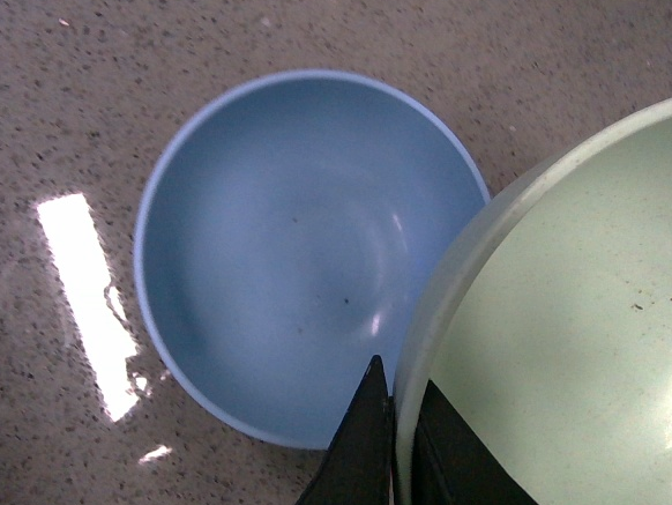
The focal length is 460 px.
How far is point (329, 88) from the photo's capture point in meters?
0.168

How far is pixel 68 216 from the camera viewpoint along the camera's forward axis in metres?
0.189

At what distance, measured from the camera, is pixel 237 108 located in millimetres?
159

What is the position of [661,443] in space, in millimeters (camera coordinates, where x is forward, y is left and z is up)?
(140, -102, -60)

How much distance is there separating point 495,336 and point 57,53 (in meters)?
0.203

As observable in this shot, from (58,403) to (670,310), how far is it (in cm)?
22.2

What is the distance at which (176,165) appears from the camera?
0.151 meters

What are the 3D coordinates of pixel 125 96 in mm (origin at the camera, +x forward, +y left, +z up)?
(198, 90, 66)

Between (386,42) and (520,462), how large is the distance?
199 mm

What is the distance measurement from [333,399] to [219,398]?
51 millimetres

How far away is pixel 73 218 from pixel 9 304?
0.134 feet

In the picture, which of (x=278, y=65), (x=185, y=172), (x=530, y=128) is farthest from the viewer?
(x=530, y=128)

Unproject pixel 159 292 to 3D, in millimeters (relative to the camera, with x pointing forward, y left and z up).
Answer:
(149, 57, -13)

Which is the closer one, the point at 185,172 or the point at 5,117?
the point at 185,172

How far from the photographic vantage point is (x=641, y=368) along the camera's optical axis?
0.456 feet

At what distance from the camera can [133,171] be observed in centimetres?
19.7

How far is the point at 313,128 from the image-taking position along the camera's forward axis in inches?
7.22

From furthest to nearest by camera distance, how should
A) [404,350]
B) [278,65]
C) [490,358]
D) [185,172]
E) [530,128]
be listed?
[530,128]
[278,65]
[185,172]
[490,358]
[404,350]

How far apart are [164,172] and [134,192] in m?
0.059

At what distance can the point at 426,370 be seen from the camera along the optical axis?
78 mm

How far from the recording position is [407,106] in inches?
6.76

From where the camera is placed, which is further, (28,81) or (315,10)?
(315,10)

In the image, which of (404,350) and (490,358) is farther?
(490,358)
